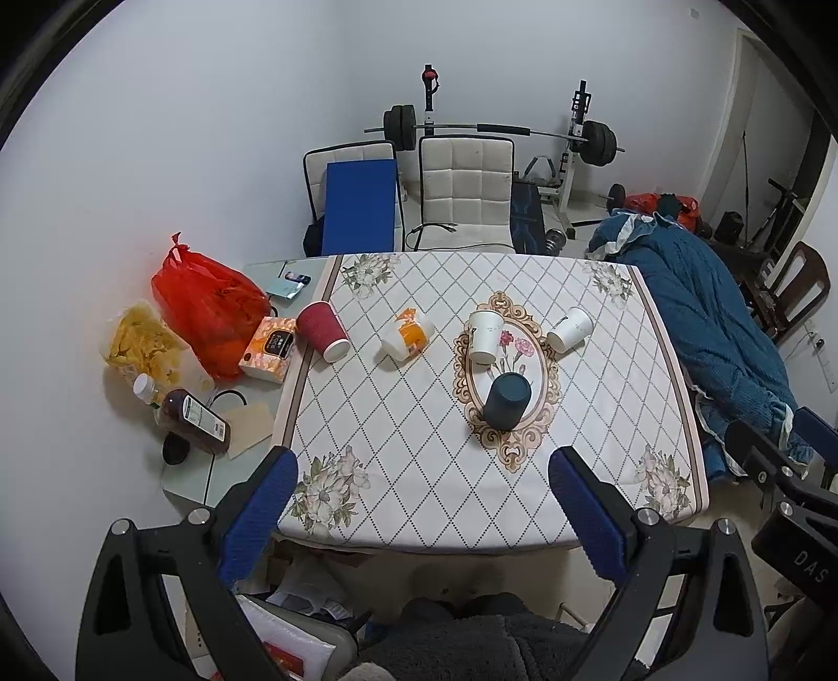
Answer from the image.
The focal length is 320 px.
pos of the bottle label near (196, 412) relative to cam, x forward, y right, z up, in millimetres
(461, -396, -101)

